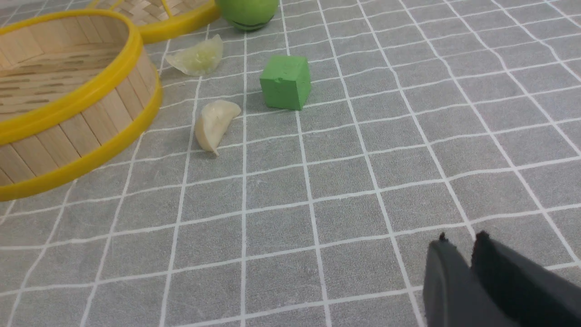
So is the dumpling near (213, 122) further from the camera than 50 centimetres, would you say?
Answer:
no
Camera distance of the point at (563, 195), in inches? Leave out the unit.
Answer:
10.5
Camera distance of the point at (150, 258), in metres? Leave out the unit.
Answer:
0.279
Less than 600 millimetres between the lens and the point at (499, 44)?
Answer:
yes
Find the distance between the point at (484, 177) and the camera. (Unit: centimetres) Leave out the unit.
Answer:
28.9
